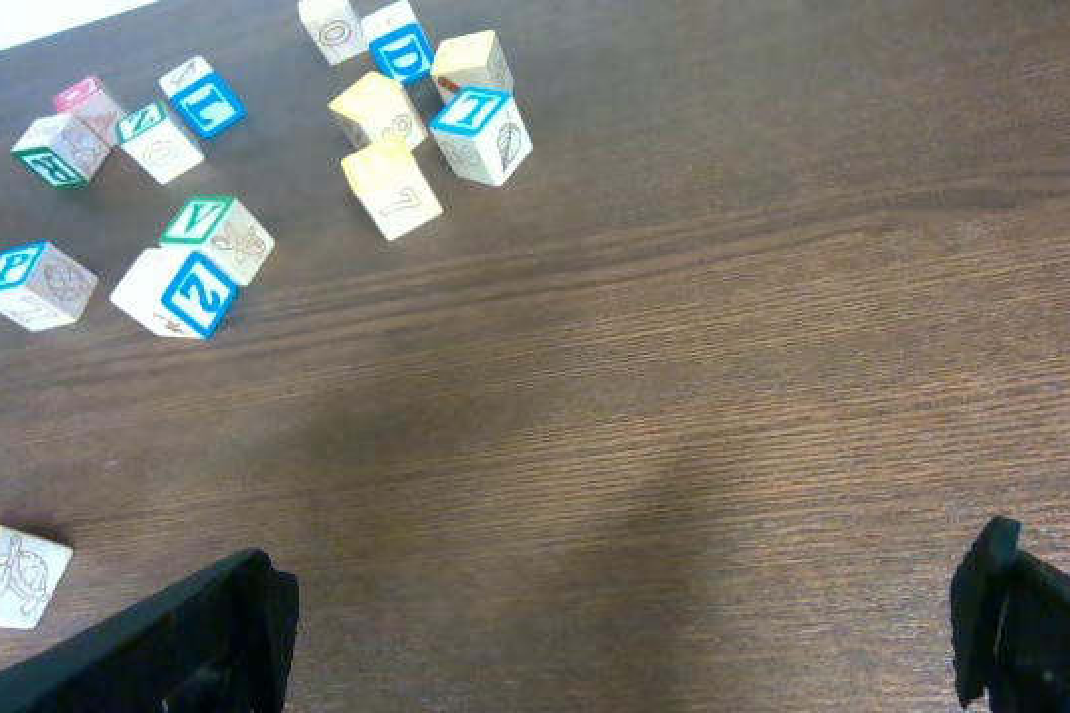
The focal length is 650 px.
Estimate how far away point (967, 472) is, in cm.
18.5
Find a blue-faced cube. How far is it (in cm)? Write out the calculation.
Location: (193, 86)
Endpoints: (180, 114), (223, 81)
Size in pixels = √((223 − 180)² + (114 − 81)²) = 54 px
Actual size ≈ 3.2 cm
Depth = focal length × actual size / size in pixels = 650 × 3.2 / 54 = 38.5 cm
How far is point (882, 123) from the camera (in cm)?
26.8
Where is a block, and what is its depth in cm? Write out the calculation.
Location: (480, 129)
Endpoints: (450, 101), (516, 167)
Size in pixels = √((516 − 450)² + (167 − 101)²) = 93 px
Actual size ≈ 4.2 cm
Depth = focal length × actual size / size in pixels = 650 × 4.2 / 93 = 29.4 cm
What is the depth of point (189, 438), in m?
0.266
